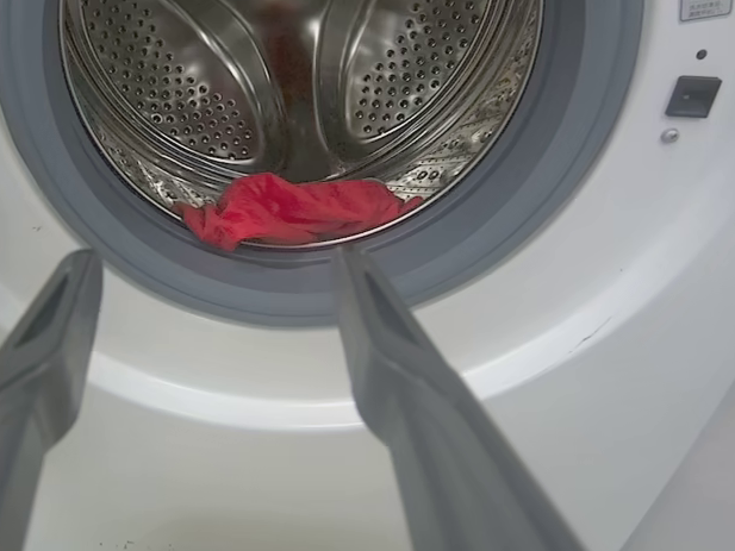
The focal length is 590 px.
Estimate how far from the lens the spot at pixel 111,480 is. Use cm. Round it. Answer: approx. 46 cm
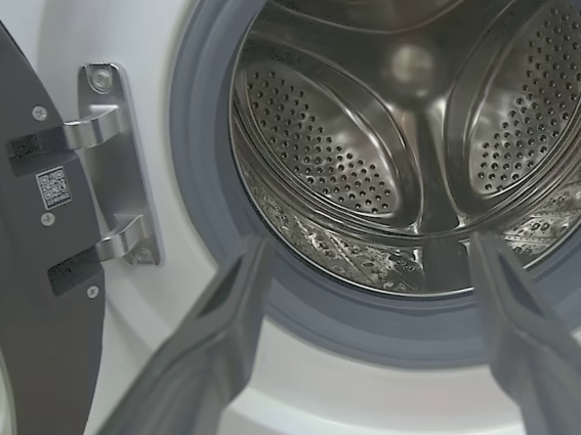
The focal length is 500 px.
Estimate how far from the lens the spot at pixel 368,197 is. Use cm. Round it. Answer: approx. 76 cm
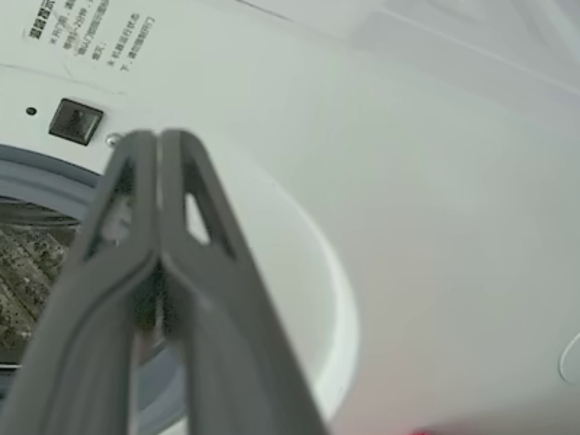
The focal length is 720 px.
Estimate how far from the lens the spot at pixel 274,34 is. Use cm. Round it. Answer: approx. 31 cm
